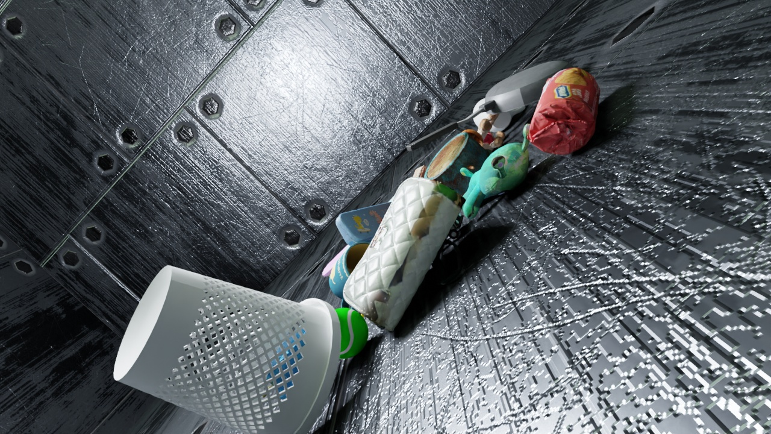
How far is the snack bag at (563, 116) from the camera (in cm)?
70.8
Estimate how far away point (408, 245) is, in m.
0.684
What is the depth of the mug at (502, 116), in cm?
117.6
